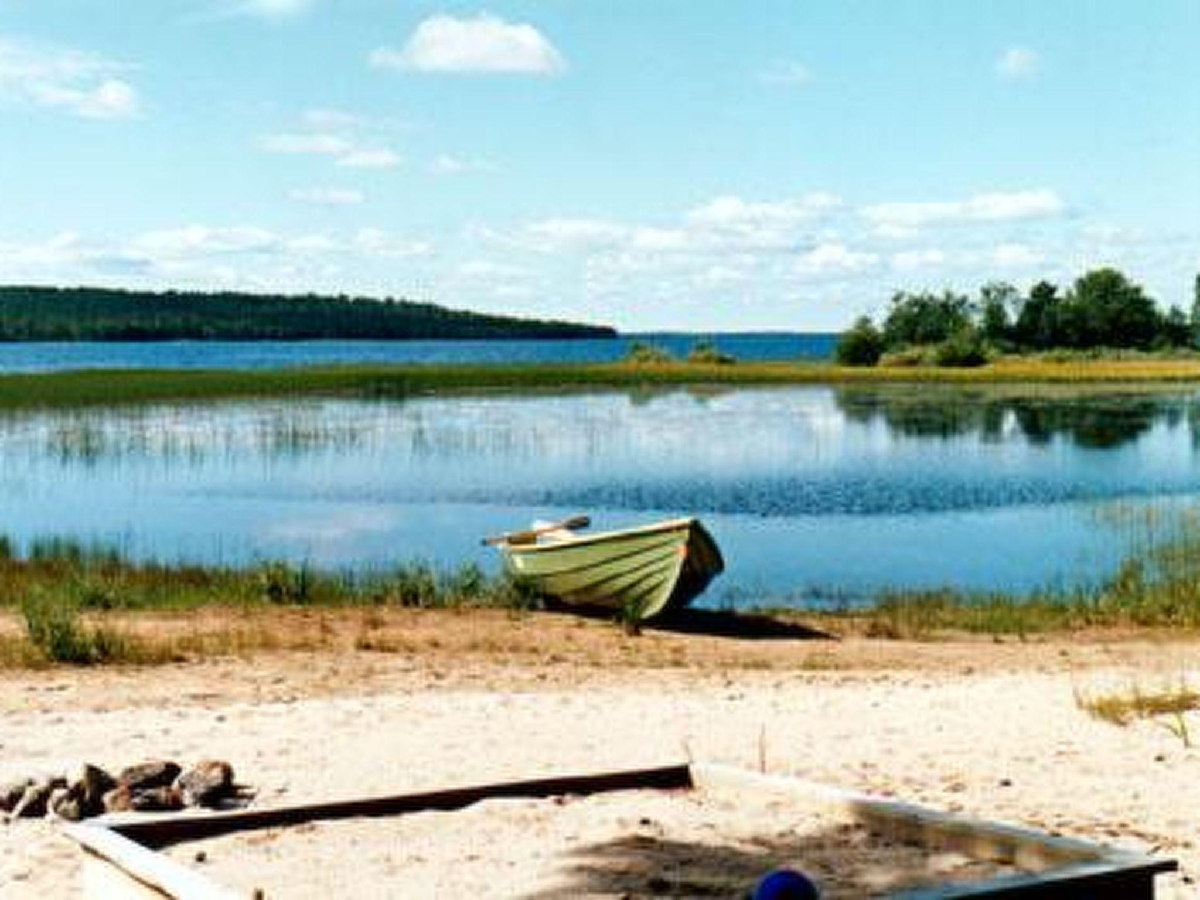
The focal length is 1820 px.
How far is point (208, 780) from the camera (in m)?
8.82
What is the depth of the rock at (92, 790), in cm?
864.1
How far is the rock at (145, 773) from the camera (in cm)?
888.3
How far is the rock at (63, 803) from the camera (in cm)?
864.8
